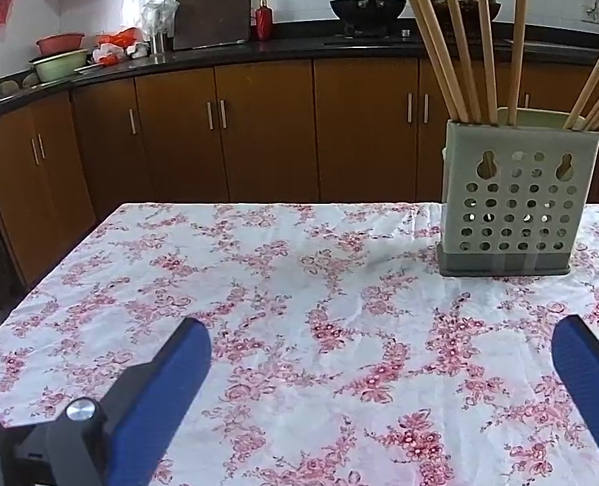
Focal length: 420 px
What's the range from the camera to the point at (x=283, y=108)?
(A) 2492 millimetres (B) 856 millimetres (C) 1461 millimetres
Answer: (C)
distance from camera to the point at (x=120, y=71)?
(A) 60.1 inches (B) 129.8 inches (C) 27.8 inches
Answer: (A)
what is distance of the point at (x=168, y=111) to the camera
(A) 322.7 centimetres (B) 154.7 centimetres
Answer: (B)
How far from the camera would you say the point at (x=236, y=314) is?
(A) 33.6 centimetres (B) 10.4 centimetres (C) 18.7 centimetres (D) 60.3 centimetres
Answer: (A)
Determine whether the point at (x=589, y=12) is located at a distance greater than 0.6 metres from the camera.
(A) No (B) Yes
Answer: (B)
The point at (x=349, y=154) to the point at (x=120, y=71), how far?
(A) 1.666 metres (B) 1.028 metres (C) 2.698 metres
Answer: (B)
